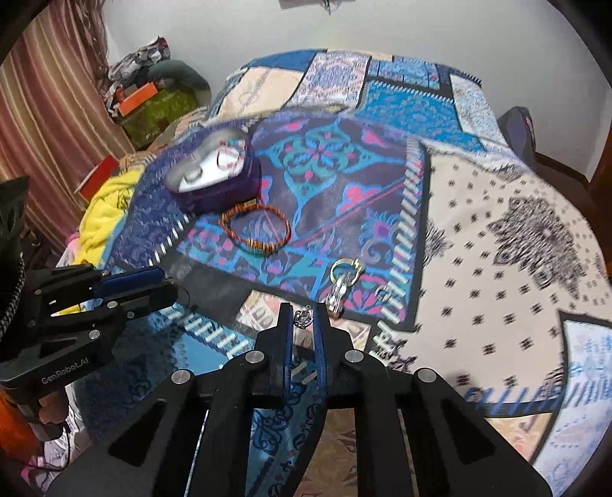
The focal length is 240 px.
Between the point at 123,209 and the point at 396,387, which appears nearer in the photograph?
the point at 396,387

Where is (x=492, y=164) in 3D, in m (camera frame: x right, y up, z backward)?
(0.249, 0.113, -0.209)

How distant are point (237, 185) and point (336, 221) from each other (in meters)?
0.089

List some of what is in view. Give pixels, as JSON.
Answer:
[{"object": "gold-toned ring", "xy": [344, 268]}, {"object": "chunky silver ring", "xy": [337, 296]}, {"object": "small silver crown-shaped ring", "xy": [302, 318]}, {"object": "braided red-and-orange thread bracelet", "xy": [255, 228]}]

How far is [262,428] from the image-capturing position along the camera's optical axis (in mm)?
110

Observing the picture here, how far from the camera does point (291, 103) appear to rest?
0.473 m

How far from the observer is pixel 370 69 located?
0.458m

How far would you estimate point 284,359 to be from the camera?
77 mm

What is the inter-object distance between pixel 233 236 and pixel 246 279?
0.140 ft

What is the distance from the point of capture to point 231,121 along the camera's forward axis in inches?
11.50

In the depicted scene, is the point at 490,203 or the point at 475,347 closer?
the point at 475,347

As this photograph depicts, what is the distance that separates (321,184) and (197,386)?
17.7 centimetres

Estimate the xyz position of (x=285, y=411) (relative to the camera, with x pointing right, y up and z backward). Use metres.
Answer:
(-0.007, -0.094, -0.117)

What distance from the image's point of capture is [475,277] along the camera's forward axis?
0.404 ft

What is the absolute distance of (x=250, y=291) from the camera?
16.7 cm

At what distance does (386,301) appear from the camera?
0.482 ft

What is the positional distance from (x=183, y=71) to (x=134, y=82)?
13.59 inches

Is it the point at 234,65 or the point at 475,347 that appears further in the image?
the point at 234,65
